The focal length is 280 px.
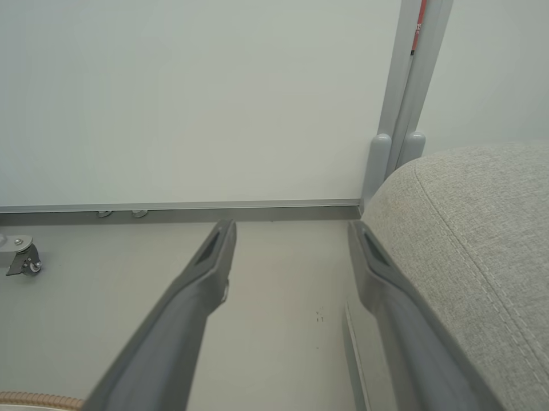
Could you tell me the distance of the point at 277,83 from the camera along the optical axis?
485 millimetres

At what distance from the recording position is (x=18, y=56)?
0.456 m

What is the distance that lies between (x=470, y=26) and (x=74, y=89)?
67.8 cm

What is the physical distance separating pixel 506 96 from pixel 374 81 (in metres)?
0.256

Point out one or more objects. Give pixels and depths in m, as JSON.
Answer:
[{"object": "grey seat", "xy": [516, 240], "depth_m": 0.178}, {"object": "caster", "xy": [24, 260], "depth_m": 0.571}, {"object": "white wall", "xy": [174, 97], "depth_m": 0.501}]

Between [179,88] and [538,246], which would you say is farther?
[179,88]

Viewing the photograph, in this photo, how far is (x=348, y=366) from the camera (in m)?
0.438

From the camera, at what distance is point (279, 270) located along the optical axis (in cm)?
58.8

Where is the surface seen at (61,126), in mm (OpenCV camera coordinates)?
(-409, -152, 536)

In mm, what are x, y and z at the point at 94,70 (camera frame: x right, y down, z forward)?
(-306, -230, 473)

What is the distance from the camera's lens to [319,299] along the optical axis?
1.746ft

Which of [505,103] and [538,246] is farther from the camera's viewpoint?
[505,103]

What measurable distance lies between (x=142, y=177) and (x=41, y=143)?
20.1 cm

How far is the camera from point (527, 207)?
7.63 inches

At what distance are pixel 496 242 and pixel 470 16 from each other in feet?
1.417

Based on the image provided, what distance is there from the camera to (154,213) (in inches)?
29.65

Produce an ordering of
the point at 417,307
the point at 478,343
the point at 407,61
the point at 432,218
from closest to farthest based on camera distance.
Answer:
the point at 417,307, the point at 478,343, the point at 432,218, the point at 407,61

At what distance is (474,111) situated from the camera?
20.27 inches
